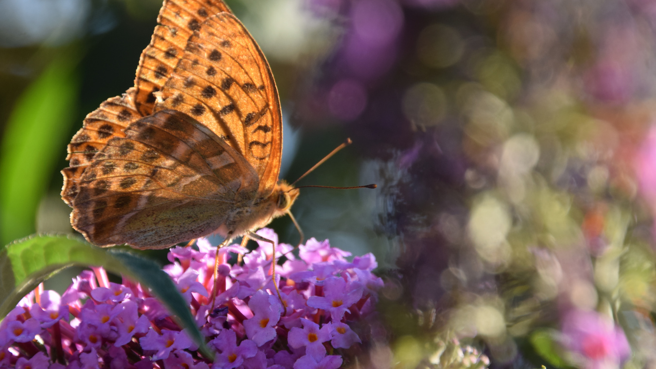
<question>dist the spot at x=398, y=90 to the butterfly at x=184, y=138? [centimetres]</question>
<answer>5 centimeters.</answer>
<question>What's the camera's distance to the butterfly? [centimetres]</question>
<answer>20 centimeters.</answer>
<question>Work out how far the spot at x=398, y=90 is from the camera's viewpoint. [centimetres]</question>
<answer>17 centimeters.</answer>
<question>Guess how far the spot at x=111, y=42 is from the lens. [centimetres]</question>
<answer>27 centimeters.</answer>
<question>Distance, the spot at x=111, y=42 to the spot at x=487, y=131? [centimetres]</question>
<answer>14 centimeters.</answer>
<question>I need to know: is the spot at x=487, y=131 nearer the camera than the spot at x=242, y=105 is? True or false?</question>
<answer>True.</answer>
